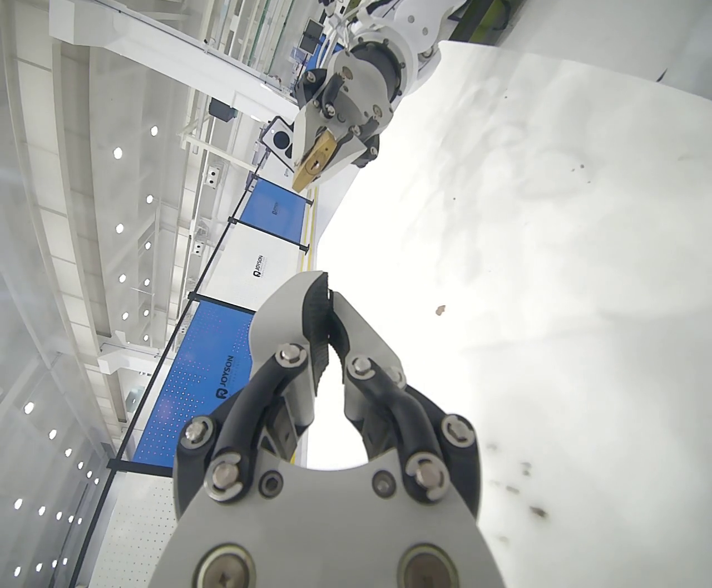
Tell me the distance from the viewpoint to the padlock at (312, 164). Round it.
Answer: 19 cm
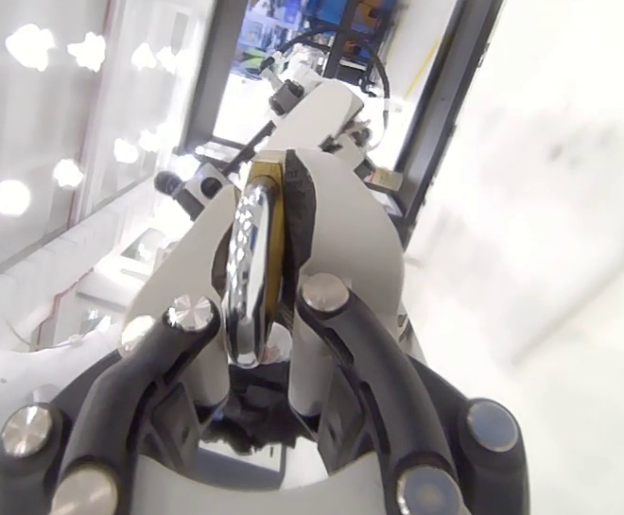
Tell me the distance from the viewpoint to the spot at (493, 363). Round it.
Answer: 35 cm
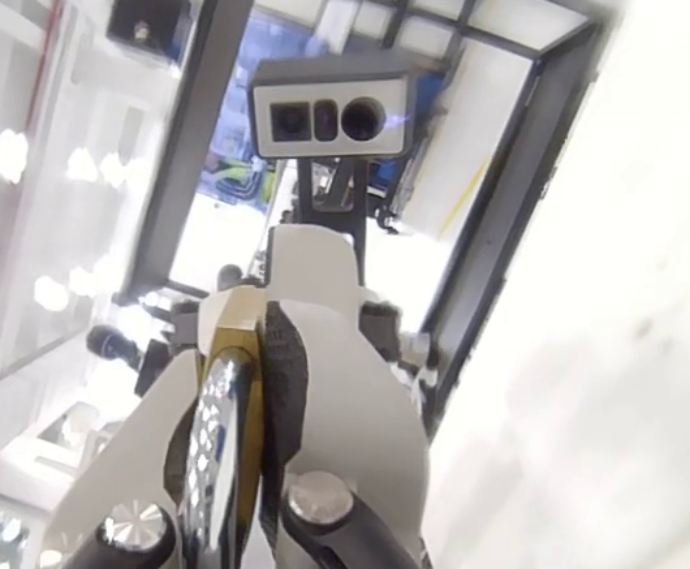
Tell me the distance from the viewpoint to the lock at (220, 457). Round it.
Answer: 9 cm
